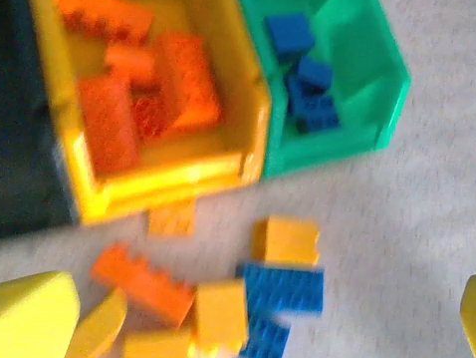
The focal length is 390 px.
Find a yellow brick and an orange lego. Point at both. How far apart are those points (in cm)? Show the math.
Yellow brick: pixel (221, 310), depth ≈ 24.6 cm
Orange lego: pixel (146, 286), depth ≈ 23.4 cm
Gap across the image ≈ 4.8 cm
Depth gap = 24.6 − 23.4 = 1.2 cm
Distance = √(gap across the image² + depth gap²) = √(4.8² + 1.2²) = 4.9 cm
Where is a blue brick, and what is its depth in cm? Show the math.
Position in the image: (293, 39)
Edges: (284, 15), (298, 56)
Size in pixels = √((298 − 284)² + (56 − 15)²) = 43 px
True size ≈ 3.6 cm
Distance = focal length × true size ÷ size in pixels = 390 × 3.6 ÷ 43 = 32.7 cm
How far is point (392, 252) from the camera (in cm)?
34.0
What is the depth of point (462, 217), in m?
0.379
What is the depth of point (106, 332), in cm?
22.0
